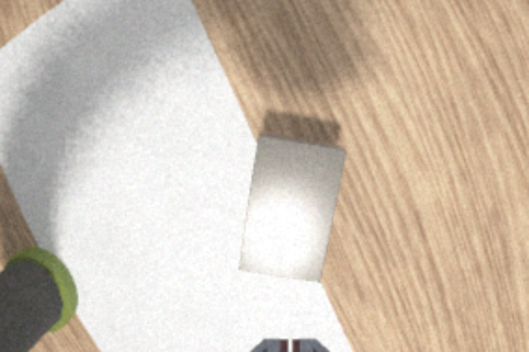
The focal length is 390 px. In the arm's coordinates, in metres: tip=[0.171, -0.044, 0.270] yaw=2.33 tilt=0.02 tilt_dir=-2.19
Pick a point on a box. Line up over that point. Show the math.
Box: pixel (291, 205)
Spot straight below the gripper: (290, 207)
Error right in the image ≈ 0.000 m
Error up in the image ≈ 0.001 m
Image right, in the arm's axes = (cos(yaw), sin(yaw)) = (cos(2.33), sin(2.33)) = (-0.688, 0.725)
Image up, in the arm's axes = (-sin(yaw), cos(yaw)) = (-0.725, -0.688)
Move = error right × image right + error up × image up = 0.000 × (-0.688, 0.725) + 0.001 × (-0.725, -0.688) = (-0.001, -0.001) m
Goal = tip + move = (0.171, -0.044) + (-0.001, -0.001) = (0.170, -0.045) m
Distance to move = √((-0.001)² + (-0.001)²) = 0.001 m
Already lined up (within 0.02 m)? 0.001 < 0.02, so yes
